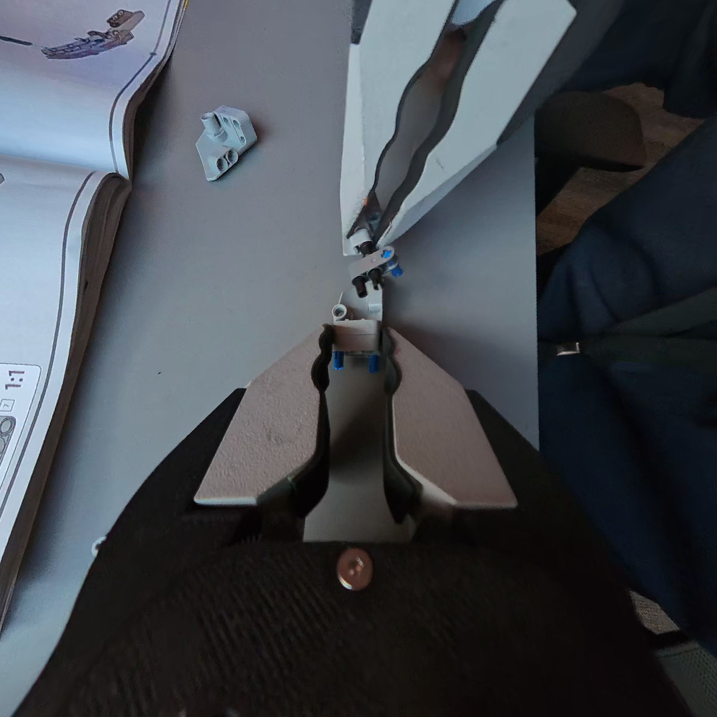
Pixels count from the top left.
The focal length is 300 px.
The range from the camera to the spot at pixel 553,350 is 22.5 centimeters.
In this photo, of the spot at pixel 497,203 and the spot at pixel 484,497, the one closer to the camera is the spot at pixel 484,497.
From the lens, the spot at pixel 253,164 is about 17.1 centimeters away.
In the depth comparison of the spot at pixel 593,512 and the spot at pixel 173,380, the closer one is the spot at pixel 173,380.
The estimated depth of the spot at pixel 635,236 from the camera is 20.3 centimeters.
The direct distance between the spot at pixel 635,236 and the spot at pixel 253,164 works out to 25.1 centimeters.
